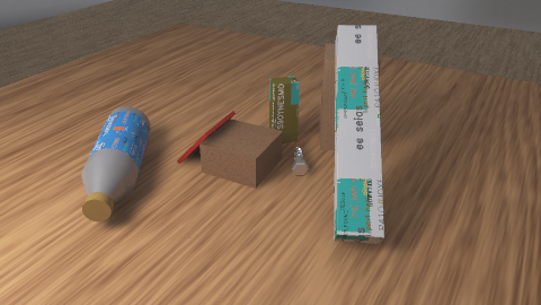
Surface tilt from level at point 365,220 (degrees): 35°
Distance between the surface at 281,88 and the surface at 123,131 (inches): 8 inches
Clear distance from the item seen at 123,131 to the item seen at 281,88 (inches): 7 inches
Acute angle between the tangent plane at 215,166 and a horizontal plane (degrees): 90°
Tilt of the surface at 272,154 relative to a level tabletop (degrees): 90°
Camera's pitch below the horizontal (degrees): 31°
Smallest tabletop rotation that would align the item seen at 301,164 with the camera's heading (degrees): 1°
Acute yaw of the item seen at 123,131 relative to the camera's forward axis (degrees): 6°
